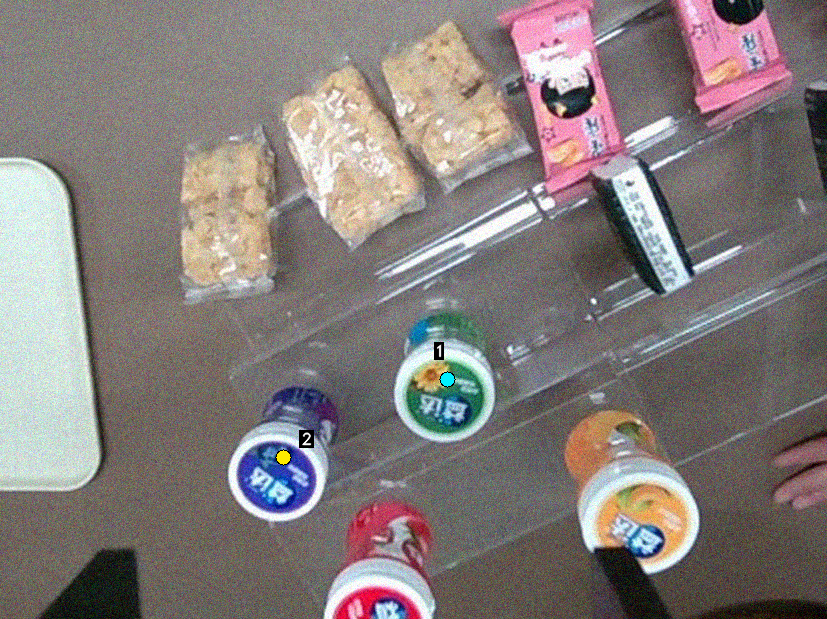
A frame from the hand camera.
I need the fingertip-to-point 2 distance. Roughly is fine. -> 11 inches.
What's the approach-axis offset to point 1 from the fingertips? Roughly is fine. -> 11 inches.
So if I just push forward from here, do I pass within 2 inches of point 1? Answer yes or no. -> Yes.
